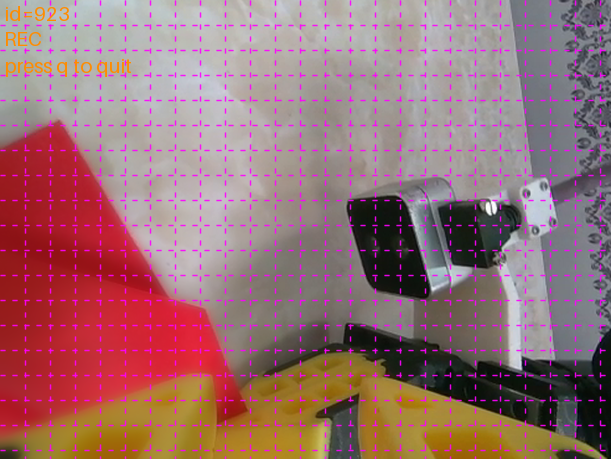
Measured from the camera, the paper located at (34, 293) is 11.4 cm away.
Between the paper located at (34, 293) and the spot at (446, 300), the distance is 13.6 cm.
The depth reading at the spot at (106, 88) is 14.6 cm.
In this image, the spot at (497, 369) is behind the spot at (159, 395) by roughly 7.9 cm.
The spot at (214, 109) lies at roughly 18.2 cm from the camera.
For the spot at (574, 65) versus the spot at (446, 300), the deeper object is the spot at (574, 65).
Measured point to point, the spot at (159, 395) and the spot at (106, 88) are 10.3 cm apart.
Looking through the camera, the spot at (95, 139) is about 14.2 cm away.
